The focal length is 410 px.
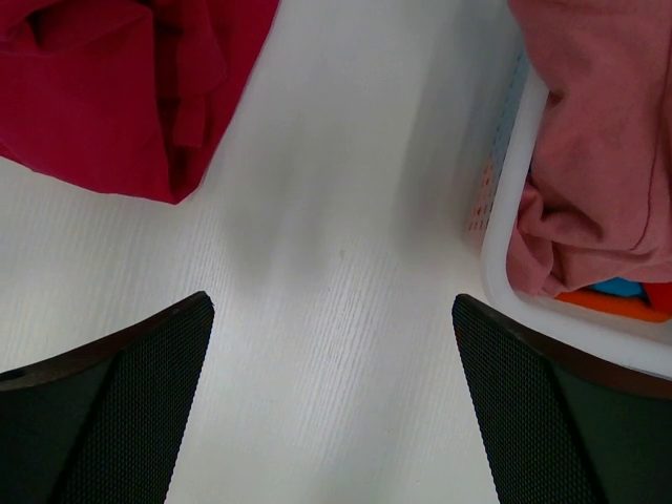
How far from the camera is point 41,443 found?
0.07 meters

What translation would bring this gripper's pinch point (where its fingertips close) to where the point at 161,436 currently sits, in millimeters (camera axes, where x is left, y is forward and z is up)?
(44, -42, -31)

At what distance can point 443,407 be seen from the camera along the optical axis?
12.86 inches

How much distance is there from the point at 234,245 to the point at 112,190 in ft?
0.27

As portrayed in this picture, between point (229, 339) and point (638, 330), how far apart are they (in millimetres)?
276

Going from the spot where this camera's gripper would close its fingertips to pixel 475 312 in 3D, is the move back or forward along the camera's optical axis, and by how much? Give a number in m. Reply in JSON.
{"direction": "back", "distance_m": 0.022}

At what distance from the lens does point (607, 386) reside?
6.9 centimetres

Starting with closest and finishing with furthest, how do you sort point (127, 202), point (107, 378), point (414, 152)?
point (107, 378) < point (127, 202) < point (414, 152)

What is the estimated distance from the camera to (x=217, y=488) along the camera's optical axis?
0.30 m

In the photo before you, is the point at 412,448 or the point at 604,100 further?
the point at 412,448

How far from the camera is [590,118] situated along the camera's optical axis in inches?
7.36

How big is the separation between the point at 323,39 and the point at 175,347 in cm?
24.7

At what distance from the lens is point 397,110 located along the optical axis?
11.77 inches

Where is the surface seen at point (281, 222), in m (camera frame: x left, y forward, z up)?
(0.040, 0.293, 0.021)

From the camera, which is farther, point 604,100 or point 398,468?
point 398,468

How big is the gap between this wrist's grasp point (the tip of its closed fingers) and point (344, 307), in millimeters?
159

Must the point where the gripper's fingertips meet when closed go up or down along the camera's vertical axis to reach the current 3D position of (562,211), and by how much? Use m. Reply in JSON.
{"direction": "up", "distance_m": 0.039}

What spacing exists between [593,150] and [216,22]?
23.2cm

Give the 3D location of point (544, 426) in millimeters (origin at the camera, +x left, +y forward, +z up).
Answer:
(-43, 85, -36)

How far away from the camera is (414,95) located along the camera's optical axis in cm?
30.0

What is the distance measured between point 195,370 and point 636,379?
118 millimetres

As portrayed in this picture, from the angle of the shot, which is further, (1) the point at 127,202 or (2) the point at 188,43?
(1) the point at 127,202

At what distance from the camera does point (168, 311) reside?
123 millimetres

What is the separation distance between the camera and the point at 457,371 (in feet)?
1.07

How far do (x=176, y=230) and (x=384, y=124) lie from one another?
16.5 cm

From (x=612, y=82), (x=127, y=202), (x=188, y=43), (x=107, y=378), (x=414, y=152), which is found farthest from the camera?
(x=414, y=152)

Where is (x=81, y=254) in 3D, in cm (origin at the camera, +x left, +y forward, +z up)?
(17.2, 27.4, -0.2)
